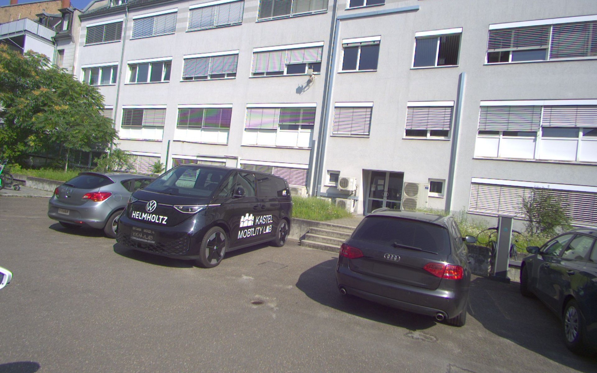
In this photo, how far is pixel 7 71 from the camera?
653 inches

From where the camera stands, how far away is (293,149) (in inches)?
631

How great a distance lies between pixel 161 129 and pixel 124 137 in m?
3.51

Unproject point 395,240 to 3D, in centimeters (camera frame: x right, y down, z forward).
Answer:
(126, 58, 408)

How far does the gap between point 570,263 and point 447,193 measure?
29.9 ft

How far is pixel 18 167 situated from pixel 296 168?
54.8 ft

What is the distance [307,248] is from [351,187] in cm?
629

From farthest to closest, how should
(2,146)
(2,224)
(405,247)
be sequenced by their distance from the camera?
(2,146) → (2,224) → (405,247)

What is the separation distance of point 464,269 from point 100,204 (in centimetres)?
692

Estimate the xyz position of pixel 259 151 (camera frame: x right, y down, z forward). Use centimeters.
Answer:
(-223, -229, 1685)

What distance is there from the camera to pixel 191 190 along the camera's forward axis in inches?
234

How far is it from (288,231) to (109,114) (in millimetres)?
20195

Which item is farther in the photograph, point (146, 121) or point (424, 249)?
point (146, 121)

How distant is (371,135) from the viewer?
14419 mm

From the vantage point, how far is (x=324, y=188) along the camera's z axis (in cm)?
1523

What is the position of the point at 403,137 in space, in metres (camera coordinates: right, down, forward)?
(4.68, -2.47, 13.80)

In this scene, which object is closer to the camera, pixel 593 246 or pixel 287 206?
pixel 593 246

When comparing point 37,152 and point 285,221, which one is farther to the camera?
point 37,152

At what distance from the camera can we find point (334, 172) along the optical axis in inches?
601

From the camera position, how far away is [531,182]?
11862 mm

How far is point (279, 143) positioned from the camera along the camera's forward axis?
1655 cm

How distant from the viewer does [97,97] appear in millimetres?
19843

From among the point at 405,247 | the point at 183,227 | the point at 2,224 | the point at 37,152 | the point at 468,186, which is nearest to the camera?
the point at 405,247
